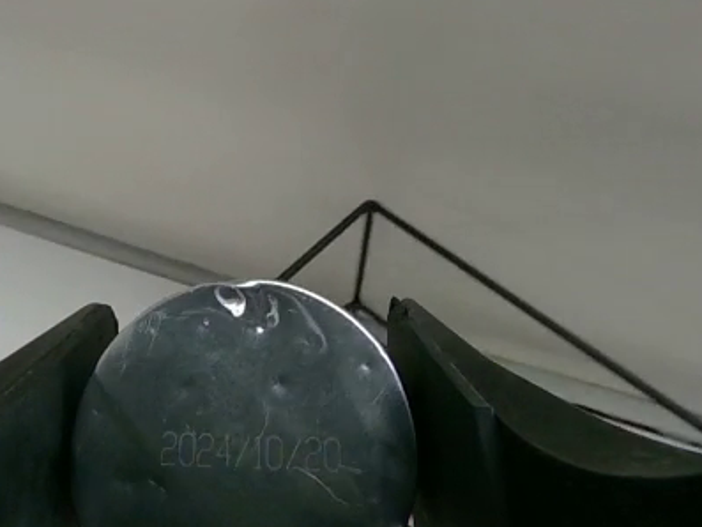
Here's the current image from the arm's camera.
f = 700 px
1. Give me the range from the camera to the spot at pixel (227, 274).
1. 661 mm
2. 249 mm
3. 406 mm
1. 661 mm
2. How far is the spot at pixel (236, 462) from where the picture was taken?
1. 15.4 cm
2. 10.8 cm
2. 10.8 cm
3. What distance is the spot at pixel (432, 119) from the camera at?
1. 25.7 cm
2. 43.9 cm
2. 43.9 cm
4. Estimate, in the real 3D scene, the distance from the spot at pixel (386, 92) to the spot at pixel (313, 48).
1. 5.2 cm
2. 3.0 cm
1. 5.2 cm
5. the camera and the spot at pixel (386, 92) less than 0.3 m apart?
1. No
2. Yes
1. No
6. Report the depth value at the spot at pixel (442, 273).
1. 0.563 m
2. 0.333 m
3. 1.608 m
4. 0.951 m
1. 0.563 m
